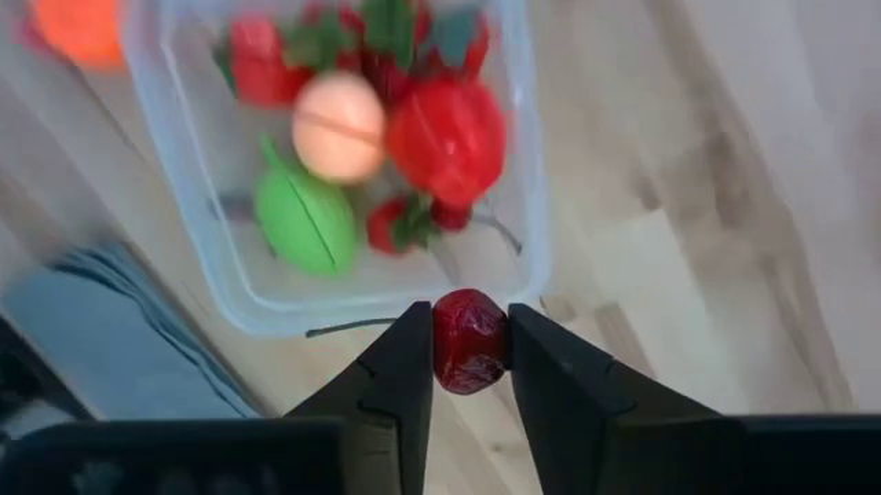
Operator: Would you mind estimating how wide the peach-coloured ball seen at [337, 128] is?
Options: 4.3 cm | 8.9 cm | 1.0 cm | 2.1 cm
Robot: 4.3 cm
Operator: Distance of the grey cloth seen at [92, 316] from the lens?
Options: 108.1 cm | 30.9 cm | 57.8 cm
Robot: 30.9 cm
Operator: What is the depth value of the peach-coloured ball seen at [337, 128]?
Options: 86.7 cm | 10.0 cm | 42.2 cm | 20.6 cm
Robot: 20.6 cm
